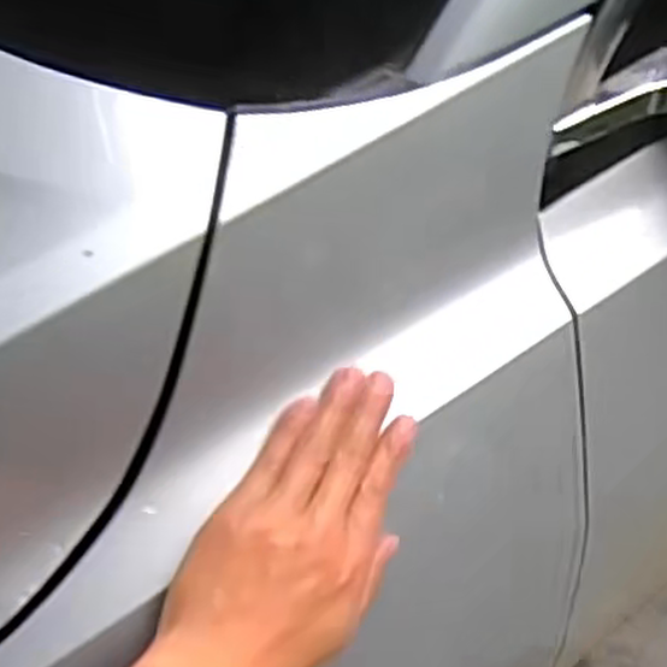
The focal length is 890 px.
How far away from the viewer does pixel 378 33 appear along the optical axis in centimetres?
48.5

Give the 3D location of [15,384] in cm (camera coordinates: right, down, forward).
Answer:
(-13.0, 2.5, 40.7)

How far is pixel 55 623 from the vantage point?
425 millimetres

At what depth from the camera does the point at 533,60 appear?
1.562ft

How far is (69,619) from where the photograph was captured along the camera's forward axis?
42.6cm

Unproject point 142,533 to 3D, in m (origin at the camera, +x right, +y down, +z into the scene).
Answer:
(-0.090, 0.097, 0.439)

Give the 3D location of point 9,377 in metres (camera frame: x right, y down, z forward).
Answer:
(-0.132, 0.022, 0.406)

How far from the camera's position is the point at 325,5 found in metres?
0.497

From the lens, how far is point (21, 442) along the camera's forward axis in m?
0.416

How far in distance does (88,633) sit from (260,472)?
0.109m

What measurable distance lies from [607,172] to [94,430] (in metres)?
0.309

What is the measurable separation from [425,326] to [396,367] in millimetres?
30

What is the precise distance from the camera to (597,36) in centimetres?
48.1

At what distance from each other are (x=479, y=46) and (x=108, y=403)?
243 mm

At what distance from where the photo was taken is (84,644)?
426 mm

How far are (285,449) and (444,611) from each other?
1.160 feet

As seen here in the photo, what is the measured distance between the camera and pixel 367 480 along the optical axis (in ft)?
1.456
